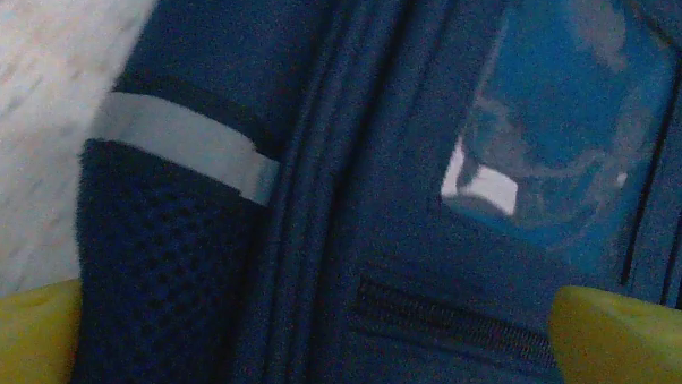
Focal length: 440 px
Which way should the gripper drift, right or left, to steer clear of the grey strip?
Right
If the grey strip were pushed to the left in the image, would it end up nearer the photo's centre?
No
